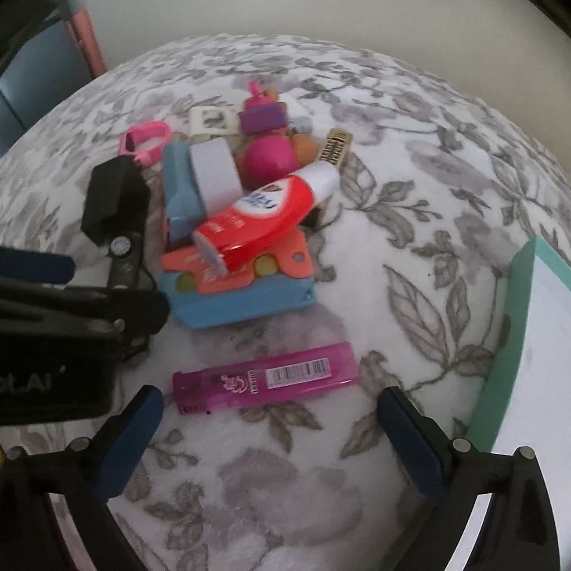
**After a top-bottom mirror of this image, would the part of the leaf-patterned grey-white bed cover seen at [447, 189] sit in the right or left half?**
right

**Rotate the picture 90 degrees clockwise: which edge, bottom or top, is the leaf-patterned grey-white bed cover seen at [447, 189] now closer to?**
bottom

